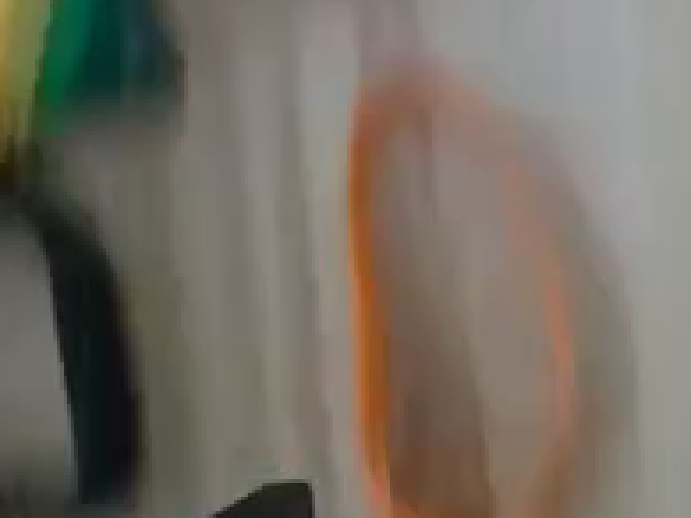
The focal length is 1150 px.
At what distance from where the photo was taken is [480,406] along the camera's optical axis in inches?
7.07

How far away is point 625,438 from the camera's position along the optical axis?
6.93 inches

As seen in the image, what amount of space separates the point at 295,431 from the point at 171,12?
0.231 ft

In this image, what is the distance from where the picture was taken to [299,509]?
10.2 cm

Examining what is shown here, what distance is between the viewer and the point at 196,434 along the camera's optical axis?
185 mm

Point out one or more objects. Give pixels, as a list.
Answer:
- orange band [462,367]

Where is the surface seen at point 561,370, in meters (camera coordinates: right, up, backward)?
(0.034, -0.018, -0.179)

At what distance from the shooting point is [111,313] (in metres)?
0.187

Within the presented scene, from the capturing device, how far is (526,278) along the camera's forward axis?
7.15 inches

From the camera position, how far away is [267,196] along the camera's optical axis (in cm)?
18.9

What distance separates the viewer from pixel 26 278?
190 mm

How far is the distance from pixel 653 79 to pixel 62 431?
4.30 inches

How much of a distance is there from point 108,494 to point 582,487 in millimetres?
73

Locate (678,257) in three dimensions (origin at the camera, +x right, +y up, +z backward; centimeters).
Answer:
(5.3, 0.0, -17.9)

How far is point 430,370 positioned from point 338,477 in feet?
0.072
